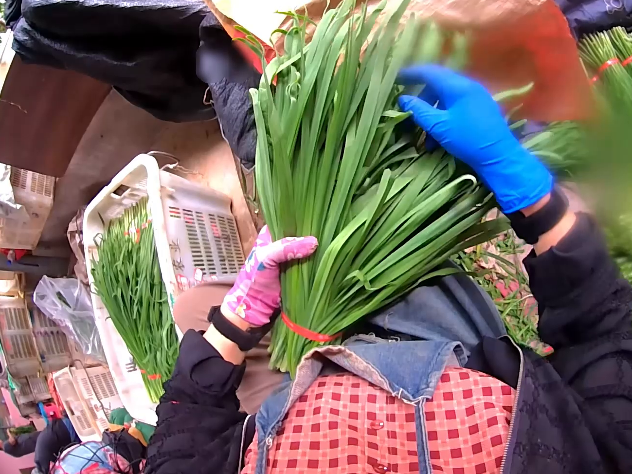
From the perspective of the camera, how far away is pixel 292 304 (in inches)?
12.73

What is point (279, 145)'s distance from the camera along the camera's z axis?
256 mm

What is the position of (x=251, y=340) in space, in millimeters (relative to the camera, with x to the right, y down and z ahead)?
(-78, 121, 332)

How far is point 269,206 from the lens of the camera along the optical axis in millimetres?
307

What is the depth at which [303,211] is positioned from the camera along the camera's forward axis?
0.966 feet

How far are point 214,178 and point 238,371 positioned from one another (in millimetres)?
776

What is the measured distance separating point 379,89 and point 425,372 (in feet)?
0.85

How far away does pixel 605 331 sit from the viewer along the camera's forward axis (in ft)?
0.49

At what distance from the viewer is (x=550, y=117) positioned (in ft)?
1.45

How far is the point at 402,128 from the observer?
0.29m

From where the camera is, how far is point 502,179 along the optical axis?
0.20 metres

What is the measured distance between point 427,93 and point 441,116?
53mm

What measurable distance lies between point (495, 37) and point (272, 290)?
47.3 centimetres

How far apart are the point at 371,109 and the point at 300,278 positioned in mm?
183

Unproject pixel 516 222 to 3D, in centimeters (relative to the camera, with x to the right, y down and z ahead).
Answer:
(17.6, -0.9, 22.0)

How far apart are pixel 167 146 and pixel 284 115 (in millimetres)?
977

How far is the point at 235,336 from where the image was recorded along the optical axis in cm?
32.4

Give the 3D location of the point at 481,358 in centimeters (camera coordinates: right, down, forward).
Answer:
(17.5, 13.9, 27.2)
